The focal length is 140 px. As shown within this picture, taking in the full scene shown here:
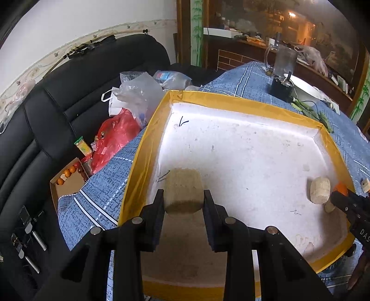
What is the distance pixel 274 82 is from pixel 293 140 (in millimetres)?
172

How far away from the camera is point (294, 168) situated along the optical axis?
0.164 m

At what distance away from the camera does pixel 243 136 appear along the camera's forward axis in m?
0.196

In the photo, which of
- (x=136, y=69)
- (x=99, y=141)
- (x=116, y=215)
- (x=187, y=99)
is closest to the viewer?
(x=116, y=215)

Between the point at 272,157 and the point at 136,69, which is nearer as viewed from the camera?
the point at 272,157

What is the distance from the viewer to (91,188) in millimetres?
155

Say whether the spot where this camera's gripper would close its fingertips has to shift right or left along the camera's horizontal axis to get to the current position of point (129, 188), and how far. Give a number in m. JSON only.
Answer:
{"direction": "left", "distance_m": 0.041}

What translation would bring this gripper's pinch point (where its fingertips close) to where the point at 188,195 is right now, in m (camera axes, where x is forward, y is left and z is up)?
(-0.029, -0.004, 0.006)

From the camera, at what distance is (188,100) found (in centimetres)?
20.2

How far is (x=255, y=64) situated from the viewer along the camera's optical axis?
0.458 meters

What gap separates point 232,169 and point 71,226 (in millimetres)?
207

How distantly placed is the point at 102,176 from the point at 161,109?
0.114m

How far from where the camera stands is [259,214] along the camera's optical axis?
128 millimetres

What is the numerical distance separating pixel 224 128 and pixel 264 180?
0.097 meters

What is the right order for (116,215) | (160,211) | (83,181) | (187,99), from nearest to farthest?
1. (160,211)
2. (116,215)
3. (187,99)
4. (83,181)

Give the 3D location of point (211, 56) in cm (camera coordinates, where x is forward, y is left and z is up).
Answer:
(91.1, -21.5, 79.1)

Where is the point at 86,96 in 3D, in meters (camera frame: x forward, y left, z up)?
(0.575, 0.512, 0.316)

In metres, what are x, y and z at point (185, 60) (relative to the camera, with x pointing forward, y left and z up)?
(1.131, -0.019, 0.912)

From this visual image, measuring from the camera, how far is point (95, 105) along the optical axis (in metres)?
0.620

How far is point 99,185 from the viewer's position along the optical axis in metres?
0.151

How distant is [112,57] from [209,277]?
0.974m

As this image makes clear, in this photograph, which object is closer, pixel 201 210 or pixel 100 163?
pixel 201 210

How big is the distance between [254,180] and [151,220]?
128 millimetres

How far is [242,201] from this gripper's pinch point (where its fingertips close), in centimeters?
6.5

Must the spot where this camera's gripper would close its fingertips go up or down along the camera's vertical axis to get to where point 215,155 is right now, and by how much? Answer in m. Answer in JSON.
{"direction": "up", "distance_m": 0.035}

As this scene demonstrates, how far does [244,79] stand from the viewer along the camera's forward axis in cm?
33.6

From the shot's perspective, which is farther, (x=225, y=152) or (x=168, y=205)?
(x=225, y=152)
